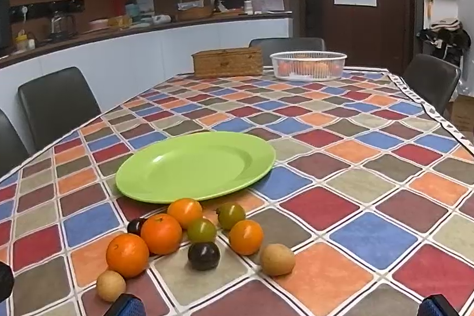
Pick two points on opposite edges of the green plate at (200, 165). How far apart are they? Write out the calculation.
Real size ≈ 22.0 cm
Edges: (115, 180), (275, 154)
Apparent size = sqrt((275 - 115)^2 + (180 - 154)^2) = 162 px
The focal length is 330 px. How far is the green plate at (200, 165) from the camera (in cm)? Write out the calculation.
Distance = focal length * real size / apparent size = 330 * 22.0 / 162 = 44.8 cm
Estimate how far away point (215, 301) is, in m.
0.253
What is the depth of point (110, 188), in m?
0.426
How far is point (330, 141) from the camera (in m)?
0.544
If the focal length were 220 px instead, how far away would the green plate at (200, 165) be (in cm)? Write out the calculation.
Distance = focal length * real size / apparent size = 220 * 22.0 / 162 = 29.9 cm
